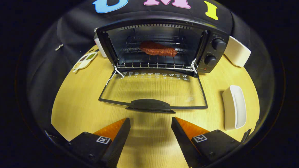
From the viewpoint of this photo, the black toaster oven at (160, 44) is 223 mm away.
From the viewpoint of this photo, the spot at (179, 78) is 238 mm away.
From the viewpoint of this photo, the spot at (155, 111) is 184 mm away.
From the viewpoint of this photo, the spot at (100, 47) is 301 mm away.
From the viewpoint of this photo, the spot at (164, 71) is 262 mm away.
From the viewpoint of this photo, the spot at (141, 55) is 300 mm away.
